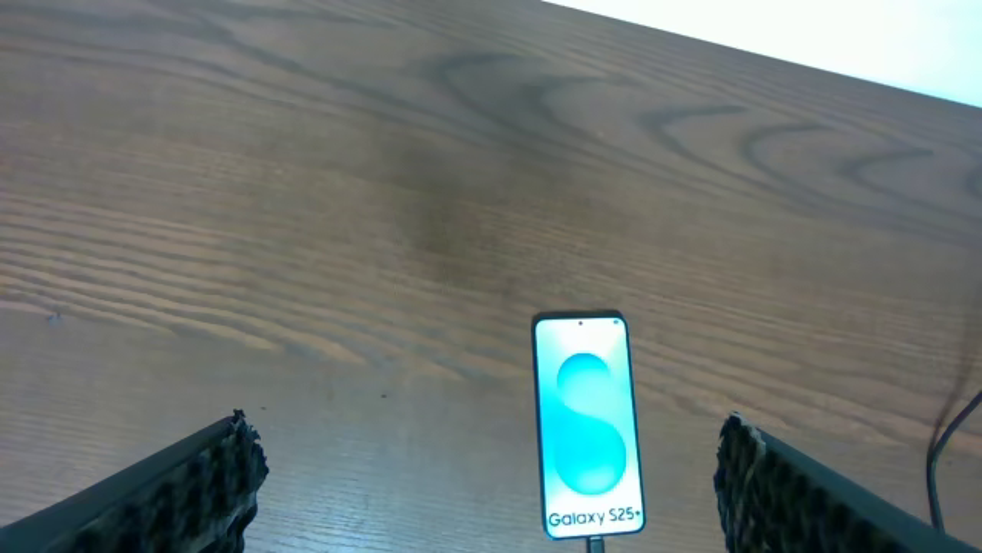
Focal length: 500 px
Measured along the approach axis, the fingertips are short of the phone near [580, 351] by 9.7 inches.
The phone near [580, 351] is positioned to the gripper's right.
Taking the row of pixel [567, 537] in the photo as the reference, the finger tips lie above it.
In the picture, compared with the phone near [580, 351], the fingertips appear lower.
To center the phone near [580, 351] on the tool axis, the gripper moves 2.6 inches right and 5.7 inches down.
